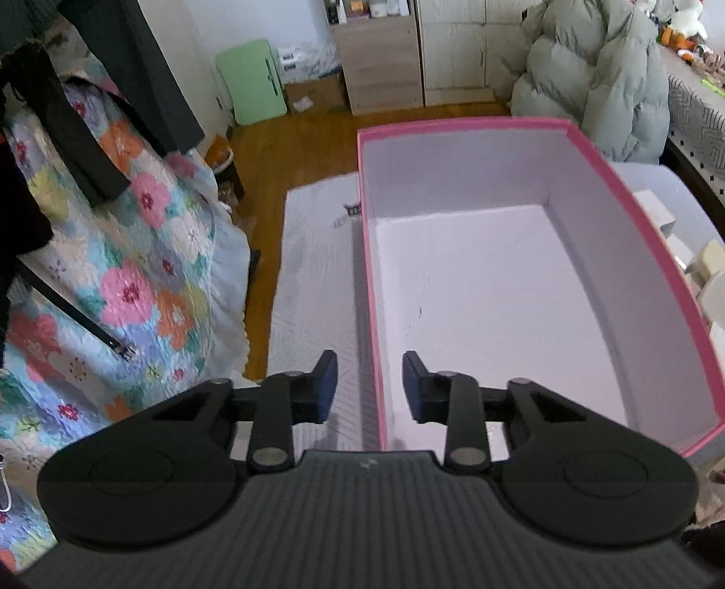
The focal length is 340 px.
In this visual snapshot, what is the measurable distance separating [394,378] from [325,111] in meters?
2.11

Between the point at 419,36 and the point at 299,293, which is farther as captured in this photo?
the point at 419,36

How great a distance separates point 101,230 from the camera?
54.3 cm

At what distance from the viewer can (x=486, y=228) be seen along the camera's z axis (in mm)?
328

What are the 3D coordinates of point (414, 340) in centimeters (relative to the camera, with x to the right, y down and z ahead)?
(3.9, 4.8, 27.0)

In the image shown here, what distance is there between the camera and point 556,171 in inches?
11.76

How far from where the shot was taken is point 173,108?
60.7cm

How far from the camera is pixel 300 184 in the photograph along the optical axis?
160.2 centimetres

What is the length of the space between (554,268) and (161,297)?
0.80 metres

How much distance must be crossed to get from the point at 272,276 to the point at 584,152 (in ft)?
3.89

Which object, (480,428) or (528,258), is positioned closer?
(480,428)

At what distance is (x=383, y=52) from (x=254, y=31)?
85.9cm

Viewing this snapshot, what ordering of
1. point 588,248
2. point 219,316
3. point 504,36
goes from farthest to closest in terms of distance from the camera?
1. point 504,36
2. point 219,316
3. point 588,248

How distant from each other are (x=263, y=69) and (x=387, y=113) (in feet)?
2.90

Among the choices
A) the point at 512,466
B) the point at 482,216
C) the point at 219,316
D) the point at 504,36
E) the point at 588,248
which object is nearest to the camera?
the point at 512,466

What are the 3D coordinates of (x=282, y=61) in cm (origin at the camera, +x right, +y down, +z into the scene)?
(-49.5, -130.1, 166.9)

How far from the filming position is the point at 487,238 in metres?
0.32

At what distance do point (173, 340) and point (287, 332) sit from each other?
644 millimetres

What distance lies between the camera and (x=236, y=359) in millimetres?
1031

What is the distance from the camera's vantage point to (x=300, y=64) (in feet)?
5.61

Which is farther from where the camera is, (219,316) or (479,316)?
(219,316)

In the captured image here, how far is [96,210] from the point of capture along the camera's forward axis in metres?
0.59

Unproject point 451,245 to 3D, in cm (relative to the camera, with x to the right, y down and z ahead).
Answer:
(8.4, -3.4, 32.2)
